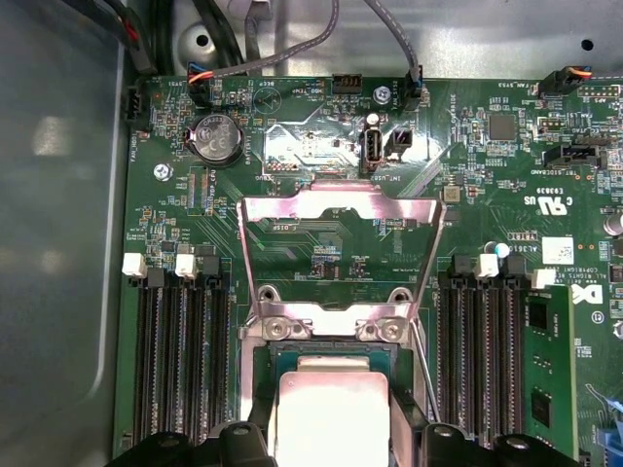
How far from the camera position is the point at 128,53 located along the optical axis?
0.167m

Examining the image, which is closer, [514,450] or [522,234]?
[514,450]

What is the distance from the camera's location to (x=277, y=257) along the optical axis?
163 millimetres

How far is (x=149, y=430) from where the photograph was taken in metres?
0.156

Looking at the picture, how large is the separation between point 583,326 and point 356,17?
0.565 feet

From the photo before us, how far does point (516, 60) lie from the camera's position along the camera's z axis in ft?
0.596

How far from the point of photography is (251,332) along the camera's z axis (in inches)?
6.22

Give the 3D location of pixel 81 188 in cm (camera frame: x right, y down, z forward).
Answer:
(-8.5, -1.8, 14.0)

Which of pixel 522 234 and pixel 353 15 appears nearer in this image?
pixel 522 234

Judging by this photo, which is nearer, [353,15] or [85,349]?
[85,349]

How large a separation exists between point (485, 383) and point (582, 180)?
0.315ft

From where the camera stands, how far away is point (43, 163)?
120mm

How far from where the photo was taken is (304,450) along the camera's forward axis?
0.470ft

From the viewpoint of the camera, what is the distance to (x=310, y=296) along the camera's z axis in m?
0.161

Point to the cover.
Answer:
(341, 207)

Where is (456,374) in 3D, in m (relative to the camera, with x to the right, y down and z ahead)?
(0.058, 0.055, 0.155)

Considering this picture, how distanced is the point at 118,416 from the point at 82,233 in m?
0.077

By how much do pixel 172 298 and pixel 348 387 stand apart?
0.079 metres
